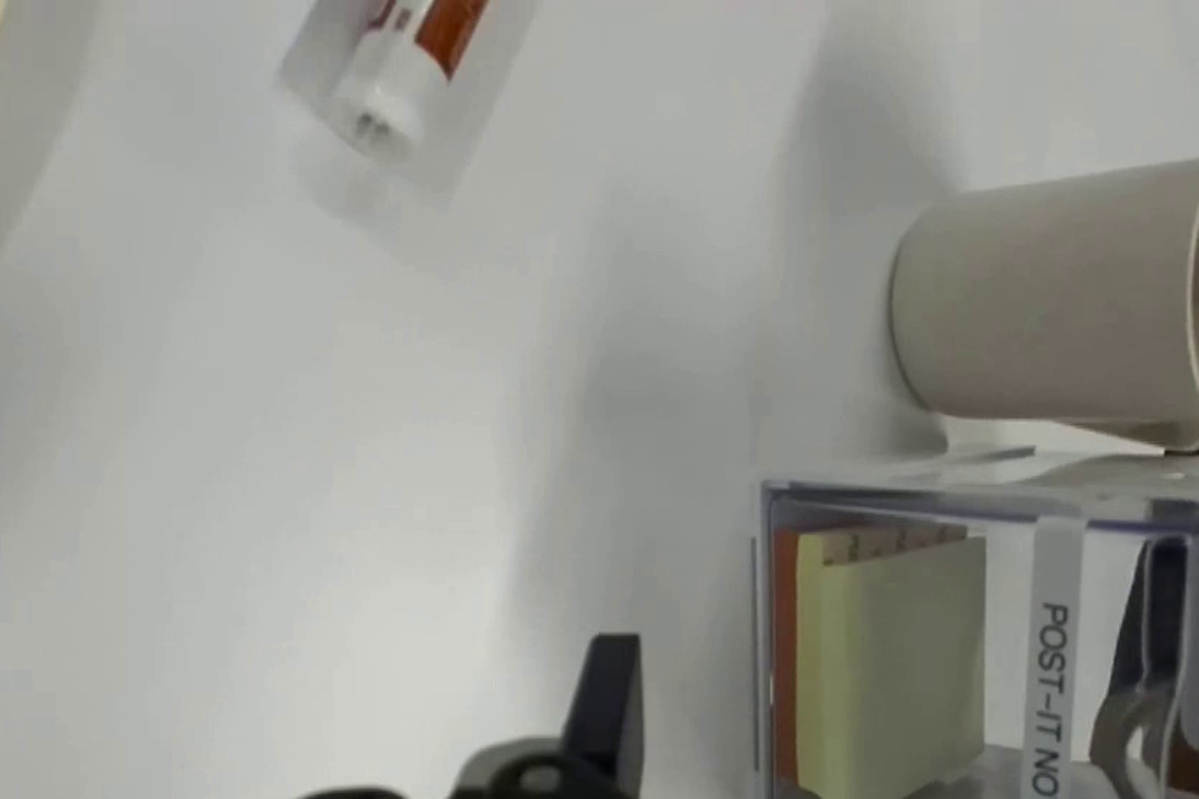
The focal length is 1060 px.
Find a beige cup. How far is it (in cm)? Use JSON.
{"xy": [1088, 283], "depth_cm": 31.0}
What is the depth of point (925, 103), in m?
0.369
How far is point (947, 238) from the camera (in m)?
0.350
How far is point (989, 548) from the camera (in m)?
0.361
